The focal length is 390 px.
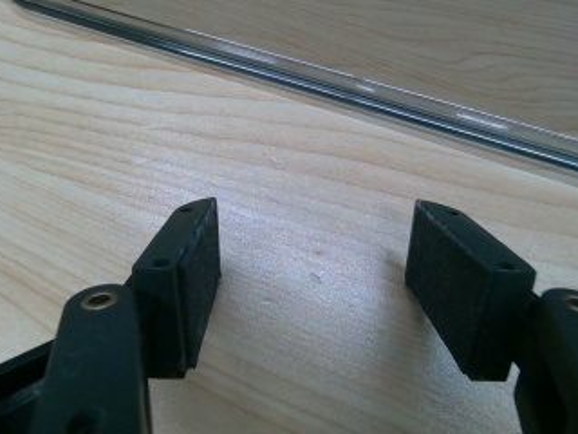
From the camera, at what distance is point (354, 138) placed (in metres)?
0.13

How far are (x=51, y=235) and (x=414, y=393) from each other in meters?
0.11

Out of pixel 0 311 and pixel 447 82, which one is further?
pixel 447 82

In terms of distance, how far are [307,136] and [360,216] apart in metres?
0.03

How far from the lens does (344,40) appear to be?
0.509 ft

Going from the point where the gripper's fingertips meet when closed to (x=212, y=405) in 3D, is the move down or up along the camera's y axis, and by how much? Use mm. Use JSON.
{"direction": "down", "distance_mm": 37}

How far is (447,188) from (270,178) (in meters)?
0.06

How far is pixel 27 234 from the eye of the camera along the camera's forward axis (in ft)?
0.37

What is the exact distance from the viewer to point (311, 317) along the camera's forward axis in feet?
0.33

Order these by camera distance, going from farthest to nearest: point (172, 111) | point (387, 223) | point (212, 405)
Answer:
point (172, 111), point (387, 223), point (212, 405)

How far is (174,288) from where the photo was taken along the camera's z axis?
63 mm

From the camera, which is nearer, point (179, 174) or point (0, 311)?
point (0, 311)

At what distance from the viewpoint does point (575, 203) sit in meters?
0.12

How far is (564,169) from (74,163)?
156mm

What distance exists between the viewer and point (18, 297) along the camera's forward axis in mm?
102

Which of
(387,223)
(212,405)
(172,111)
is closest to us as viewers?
(212,405)

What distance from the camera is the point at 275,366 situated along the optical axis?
95mm

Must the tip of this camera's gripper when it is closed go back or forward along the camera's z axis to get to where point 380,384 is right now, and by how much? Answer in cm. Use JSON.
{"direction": "back", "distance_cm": 1.9}

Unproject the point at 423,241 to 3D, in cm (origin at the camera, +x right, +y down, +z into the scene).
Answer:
(2.9, 0.5, 8.6)

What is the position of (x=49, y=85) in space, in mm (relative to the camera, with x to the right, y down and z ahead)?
(-88, -48, 141)

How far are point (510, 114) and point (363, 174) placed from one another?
0.194ft

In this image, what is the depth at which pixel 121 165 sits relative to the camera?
0.12 metres

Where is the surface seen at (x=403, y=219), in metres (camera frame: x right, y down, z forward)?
(0.034, 0.001, 0.116)

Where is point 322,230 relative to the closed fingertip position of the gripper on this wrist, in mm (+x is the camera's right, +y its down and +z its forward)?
(3, -3, 1)

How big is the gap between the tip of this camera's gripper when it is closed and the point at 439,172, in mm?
47

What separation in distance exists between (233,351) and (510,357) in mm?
60
